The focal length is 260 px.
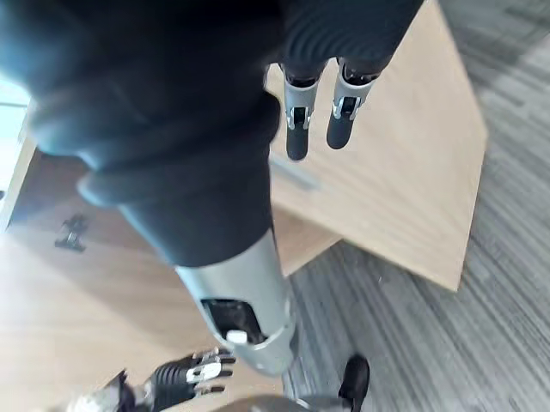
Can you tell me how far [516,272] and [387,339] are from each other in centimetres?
34.5

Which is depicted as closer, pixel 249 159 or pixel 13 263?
pixel 249 159

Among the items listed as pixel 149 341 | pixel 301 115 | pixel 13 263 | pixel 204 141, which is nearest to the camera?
pixel 204 141

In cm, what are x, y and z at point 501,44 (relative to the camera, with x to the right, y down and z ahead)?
(74.2, -54.1, 80.9)

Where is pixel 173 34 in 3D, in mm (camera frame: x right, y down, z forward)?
(-18, -35, 51)

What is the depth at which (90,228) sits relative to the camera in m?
0.709

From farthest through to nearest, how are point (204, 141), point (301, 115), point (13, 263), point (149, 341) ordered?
point (149, 341) → point (13, 263) → point (301, 115) → point (204, 141)

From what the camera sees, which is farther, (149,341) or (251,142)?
(149,341)

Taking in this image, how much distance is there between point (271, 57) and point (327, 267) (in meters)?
0.950

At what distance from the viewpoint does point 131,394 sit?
0.435 meters

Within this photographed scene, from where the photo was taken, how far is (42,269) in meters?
0.587

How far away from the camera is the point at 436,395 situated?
0.600 metres

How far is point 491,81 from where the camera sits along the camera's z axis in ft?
2.589

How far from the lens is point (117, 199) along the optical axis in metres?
0.082

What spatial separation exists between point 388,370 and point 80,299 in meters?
0.793

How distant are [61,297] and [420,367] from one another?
0.869m

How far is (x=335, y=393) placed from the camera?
2.505 ft

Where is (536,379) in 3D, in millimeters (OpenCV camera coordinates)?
(532, 327, 494)

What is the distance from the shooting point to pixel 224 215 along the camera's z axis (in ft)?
0.314

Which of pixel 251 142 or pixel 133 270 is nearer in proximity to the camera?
pixel 251 142

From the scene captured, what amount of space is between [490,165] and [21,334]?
1.171m

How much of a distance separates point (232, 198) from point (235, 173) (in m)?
0.011

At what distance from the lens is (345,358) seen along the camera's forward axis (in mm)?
780
